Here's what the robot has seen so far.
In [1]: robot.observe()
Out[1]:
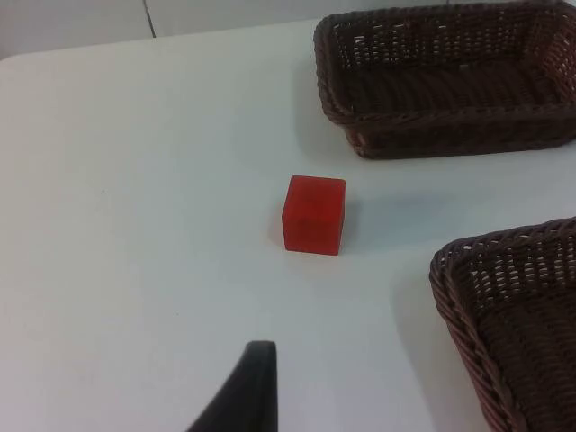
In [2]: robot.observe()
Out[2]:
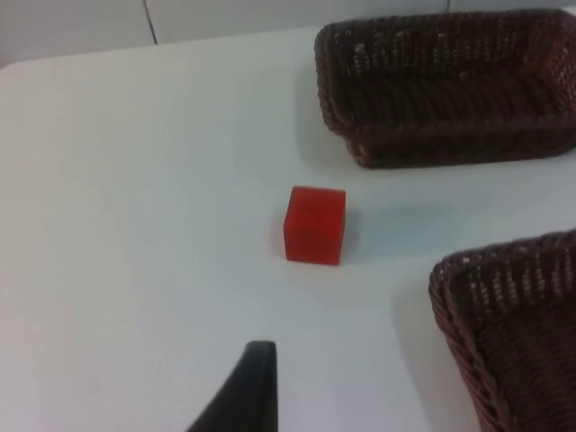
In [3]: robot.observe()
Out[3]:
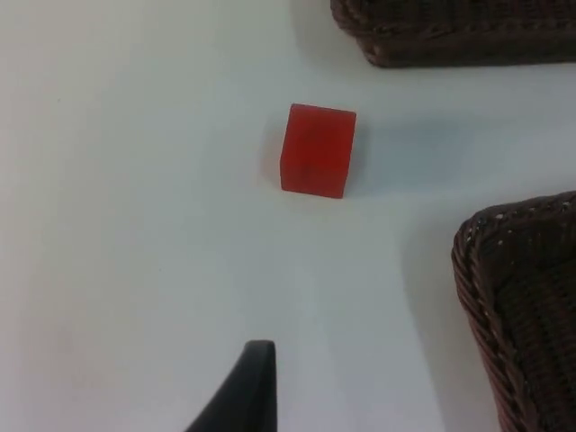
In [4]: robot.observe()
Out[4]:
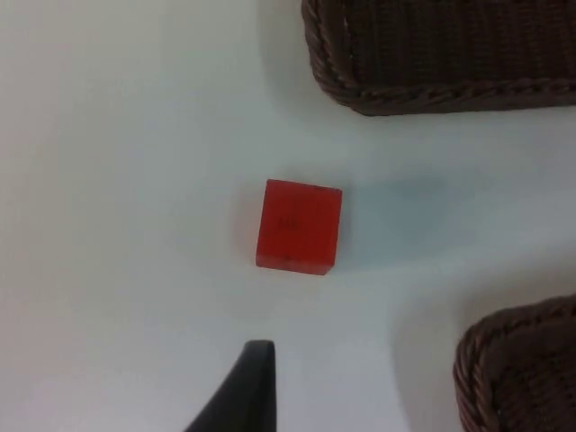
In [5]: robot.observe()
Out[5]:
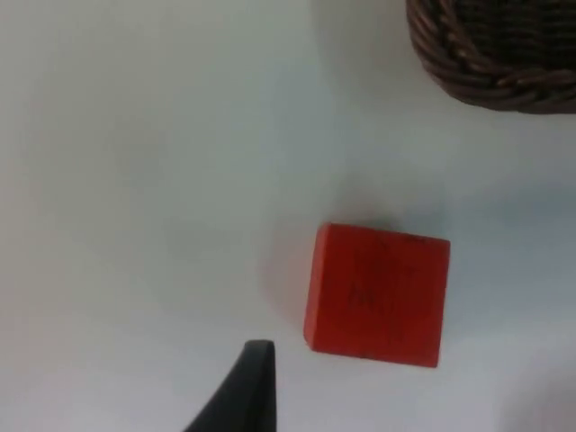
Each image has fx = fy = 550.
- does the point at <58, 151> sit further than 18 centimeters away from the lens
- Yes
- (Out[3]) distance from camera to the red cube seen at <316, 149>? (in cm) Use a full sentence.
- In camera coordinates, the red cube seen at <316, 149> has a depth of 38.7 centimeters.
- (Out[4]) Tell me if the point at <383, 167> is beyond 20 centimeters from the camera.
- Yes
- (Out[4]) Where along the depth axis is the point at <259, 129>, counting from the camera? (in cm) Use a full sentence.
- Seen from the camera, the point at <259, 129> lies at a depth of 40.5 centimeters.
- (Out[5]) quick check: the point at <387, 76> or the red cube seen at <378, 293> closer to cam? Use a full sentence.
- Comparing how far the point at <387, 76> and the red cube seen at <378, 293> are from the camera, the nearer is the red cube seen at <378, 293>.
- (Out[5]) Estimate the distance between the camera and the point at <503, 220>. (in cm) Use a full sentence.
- The range from the camera to the point at <503, 220> is 26.3 centimeters.
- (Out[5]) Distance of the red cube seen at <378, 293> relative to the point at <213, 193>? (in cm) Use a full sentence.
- The estimated distance from the red cube seen at <378, 293> to the point at <213, 193> is 9.5 centimeters.
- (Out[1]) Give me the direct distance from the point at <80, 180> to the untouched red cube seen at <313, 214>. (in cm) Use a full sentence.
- The segment joining the point at <80, 180> and the untouched red cube seen at <313, 214> has a length of 26.2 centimeters.
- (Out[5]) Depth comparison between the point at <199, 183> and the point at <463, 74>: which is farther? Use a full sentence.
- Of the pair the point at <199, 183> and the point at <463, 74>, the one farther out is the point at <199, 183>.
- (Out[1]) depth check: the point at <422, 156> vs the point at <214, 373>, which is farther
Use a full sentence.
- Checking the point at <422, 156> against the point at <214, 373>, the farther from the camera turns out to be the point at <422, 156>.
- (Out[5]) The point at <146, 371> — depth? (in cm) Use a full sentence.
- The depth at the point at <146, 371> is 25.0 centimeters.
